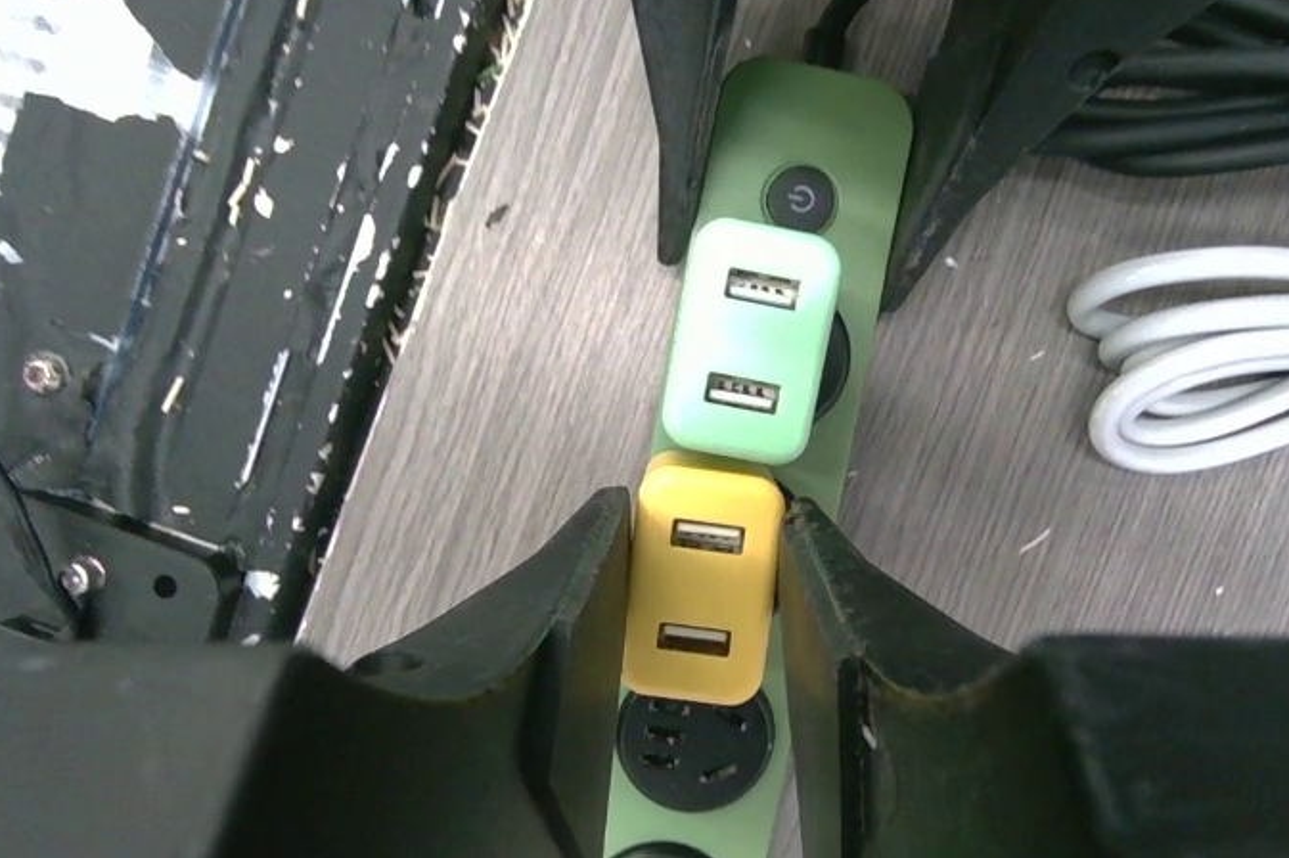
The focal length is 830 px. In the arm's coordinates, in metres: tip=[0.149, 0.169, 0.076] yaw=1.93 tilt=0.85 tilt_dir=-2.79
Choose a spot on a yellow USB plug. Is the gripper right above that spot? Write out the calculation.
Yellow USB plug: pixel (707, 498)
Going straight down, the gripper lands at: (700, 512)
Offset right in the picture ≈ 0.001 m
Offset up in the picture ≈ 0.003 m
Picture right, in the arm's axes = (cos(yaw), sin(yaw)) = (cos(1.93), sin(1.93)) = (-0.352, 0.936)
Picture up, in the arm's axes = (-sin(yaw), cos(yaw)) = (-0.936, -0.352)
Move = offset right · picture right + offset up · picture up = 0.001 · (-0.352, 0.936) + 0.003 · (-0.936, -0.352) = (-0.003, 0.000) m
Goal = tip + move = (0.149, 0.169) + (-0.003, 0.000) = (0.146, 0.169) m
Length of the move = √((-0.003)² + 0.000²) = 0.003 m
Lined up (within 0.02 m)? 0.003 < 0.02, so yes
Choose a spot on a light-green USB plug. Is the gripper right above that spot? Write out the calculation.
Light-green USB plug: pixel (765, 269)
Going straight down, the gripper lands at: (700, 512)
Offset right in the picture ≈ 0.010 m
Offset up in the picture ≈ 0.042 m
Picture right, in the arm's axes = (cos(yaw), sin(yaw)) = (cos(1.93), sin(1.93)) = (-0.352, 0.936)
Picture up, in the arm's axes = (-sin(yaw), cos(yaw)) = (-0.936, -0.352)
Move = offset right · picture right + offset up · picture up = 0.010 · (-0.352, 0.936) + 0.042 · (-0.936, -0.352) = (-0.043, -0.005) m
Goal = tip + move = (0.149, 0.169) + (-0.043, -0.005) = (0.106, 0.164) m
Length of the move = √((-0.043)² + (-0.005)²) = 0.043 m
Lined up (within 0.02 m)? 0.043 ≥ 0.02, so no
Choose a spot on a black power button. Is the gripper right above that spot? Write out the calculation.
Black power button: pixel (797, 200)
Going straight down, the gripper lands at: (700, 512)
Offset right in the picture ≈ 0.022 m
Offset up in the picture ≈ 0.063 m
Picture right, in the arm's axes = (cos(yaw), sin(yaw)) = (cos(1.93), sin(1.93)) = (-0.352, 0.936)
Picture up, in the arm's axes = (-sin(yaw), cos(yaw)) = (-0.936, -0.352)
Move = offset right · picture right + offset up · picture up = 0.022 · (-0.352, 0.936) + 0.063 · (-0.936, -0.352) = (-0.067, -0.002) m
Goal = tip + move = (0.149, 0.169) + (-0.067, -0.002) = (0.082, 0.167) m
Length of the move = √((-0.067)² + (-0.002)²) = 0.067 m
Lined up (within 0.02 m)? 0.067 ≥ 0.02, so no
